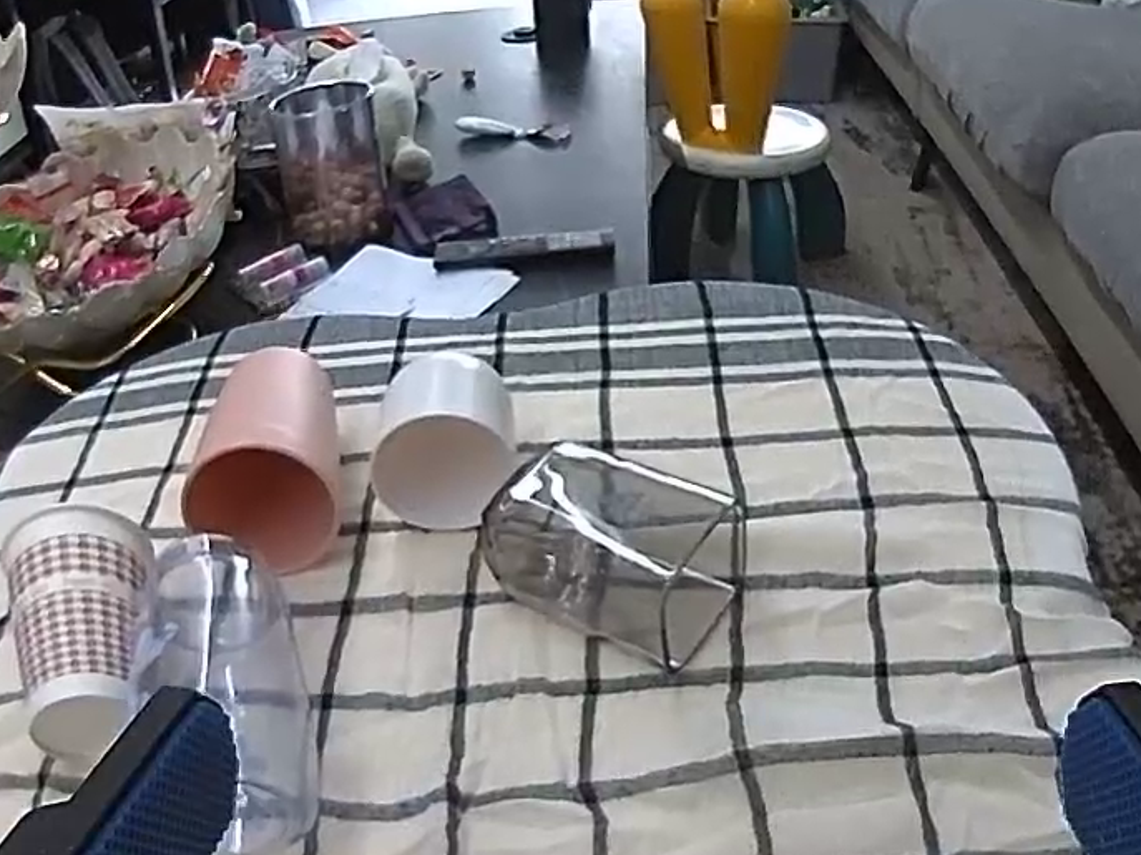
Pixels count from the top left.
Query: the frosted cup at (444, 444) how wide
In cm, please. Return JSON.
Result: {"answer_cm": 6.1}
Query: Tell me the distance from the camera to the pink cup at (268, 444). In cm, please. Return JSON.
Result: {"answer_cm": 42.0}
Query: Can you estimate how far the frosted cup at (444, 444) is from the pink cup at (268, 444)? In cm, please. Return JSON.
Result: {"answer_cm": 7.8}
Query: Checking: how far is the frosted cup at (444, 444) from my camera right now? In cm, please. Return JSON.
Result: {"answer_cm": 44.8}
